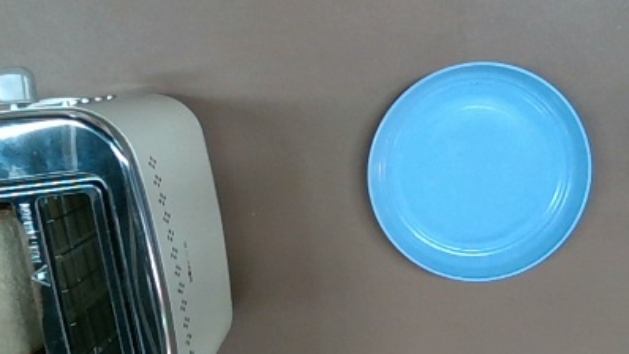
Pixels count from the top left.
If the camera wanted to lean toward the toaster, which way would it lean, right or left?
left
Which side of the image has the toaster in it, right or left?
left
